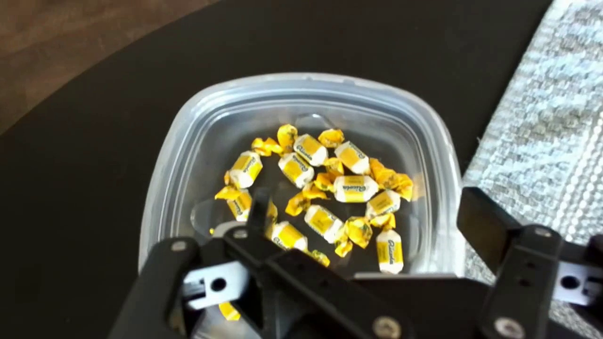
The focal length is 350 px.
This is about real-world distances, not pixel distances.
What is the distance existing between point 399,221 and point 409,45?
0.411 ft

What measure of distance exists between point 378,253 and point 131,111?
221 mm

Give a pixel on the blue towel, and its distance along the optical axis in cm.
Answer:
[537, 159], 21.1 cm

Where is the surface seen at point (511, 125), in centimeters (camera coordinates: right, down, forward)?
(13.1, -2.9, 21.8)

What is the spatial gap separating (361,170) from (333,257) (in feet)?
0.193

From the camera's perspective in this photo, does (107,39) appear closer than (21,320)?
No

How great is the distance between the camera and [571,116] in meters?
0.215

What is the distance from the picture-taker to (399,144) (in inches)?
8.67

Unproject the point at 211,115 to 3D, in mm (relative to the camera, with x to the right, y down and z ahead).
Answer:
(-58, -35, 218)

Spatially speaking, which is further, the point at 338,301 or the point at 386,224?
the point at 386,224

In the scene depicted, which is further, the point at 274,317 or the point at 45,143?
the point at 45,143

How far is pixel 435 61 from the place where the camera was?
0.240 m

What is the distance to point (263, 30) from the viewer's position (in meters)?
0.271

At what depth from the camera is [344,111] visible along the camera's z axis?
0.216 meters

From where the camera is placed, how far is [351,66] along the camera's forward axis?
25.1 centimetres

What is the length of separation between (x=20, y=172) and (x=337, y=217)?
0.883 feet

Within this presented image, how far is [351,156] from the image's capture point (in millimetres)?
227

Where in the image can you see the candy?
(355,189)

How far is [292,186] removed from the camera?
23.8 centimetres
